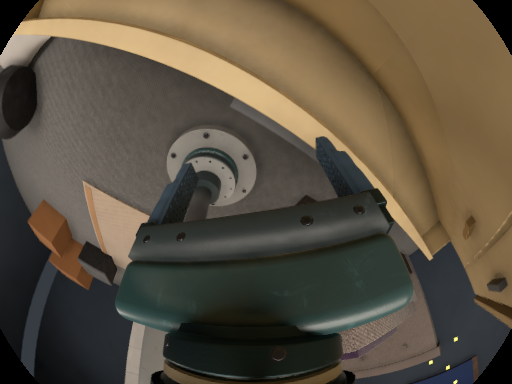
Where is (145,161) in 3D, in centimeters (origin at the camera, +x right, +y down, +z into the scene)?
(-50.8, -14.0, 68.5)

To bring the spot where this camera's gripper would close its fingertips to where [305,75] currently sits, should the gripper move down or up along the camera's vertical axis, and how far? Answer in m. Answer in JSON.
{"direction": "up", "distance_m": 0.183}

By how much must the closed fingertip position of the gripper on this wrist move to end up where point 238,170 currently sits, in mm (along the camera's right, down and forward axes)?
(-66, -55, 532)

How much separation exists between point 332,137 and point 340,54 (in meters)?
0.210

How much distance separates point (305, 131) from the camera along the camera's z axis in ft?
0.575

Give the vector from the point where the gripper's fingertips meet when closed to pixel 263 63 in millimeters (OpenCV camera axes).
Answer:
(16, -195, 98)

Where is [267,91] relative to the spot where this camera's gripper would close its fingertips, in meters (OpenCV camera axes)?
(0.014, -0.067, -0.002)

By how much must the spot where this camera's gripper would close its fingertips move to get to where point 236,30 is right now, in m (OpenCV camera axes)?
(-0.031, -0.244, 0.055)

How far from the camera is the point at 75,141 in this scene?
55.8cm

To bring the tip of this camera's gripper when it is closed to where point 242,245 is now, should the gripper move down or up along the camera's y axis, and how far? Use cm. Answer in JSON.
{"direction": "down", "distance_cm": 4.8}

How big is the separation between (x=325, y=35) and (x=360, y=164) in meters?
0.243

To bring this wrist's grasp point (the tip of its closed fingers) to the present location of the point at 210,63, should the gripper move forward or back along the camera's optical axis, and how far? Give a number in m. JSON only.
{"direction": "back", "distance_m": 0.023}

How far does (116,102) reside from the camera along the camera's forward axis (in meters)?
0.489

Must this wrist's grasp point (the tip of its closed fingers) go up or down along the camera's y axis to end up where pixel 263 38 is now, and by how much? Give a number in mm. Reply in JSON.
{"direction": "up", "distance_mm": 232}

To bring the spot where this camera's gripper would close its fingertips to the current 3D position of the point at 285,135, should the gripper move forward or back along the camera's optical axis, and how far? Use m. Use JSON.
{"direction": "forward", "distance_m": 0.101}

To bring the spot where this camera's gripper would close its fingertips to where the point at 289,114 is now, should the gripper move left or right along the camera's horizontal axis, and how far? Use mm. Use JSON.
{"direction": "right", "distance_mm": 37}

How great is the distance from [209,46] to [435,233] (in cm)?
127.9

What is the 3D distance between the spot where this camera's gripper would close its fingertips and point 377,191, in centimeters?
10.3

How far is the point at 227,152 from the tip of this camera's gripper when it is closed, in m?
0.503

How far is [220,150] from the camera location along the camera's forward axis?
61.8 centimetres
